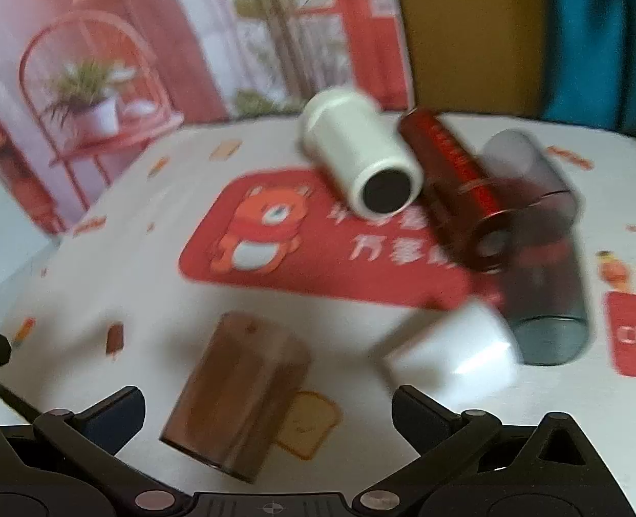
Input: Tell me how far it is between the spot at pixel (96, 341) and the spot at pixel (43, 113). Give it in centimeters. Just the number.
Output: 80.4
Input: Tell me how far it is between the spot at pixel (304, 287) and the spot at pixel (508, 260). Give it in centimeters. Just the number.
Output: 17.1
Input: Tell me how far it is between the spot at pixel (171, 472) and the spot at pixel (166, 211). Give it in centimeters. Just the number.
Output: 32.0
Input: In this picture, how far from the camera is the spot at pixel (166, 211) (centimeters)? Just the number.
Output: 44.9
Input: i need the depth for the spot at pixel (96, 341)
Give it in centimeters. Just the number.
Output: 32.3
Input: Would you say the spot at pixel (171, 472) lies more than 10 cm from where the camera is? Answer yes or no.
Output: Yes
